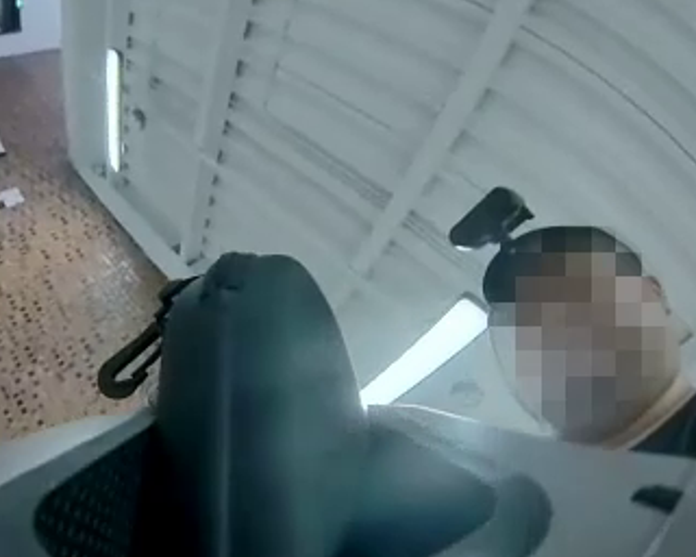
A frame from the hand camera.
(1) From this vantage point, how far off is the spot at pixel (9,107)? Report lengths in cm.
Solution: around 301.7 cm
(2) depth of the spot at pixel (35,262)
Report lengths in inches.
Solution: around 86.6 in
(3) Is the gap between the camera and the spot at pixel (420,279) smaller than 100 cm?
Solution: no
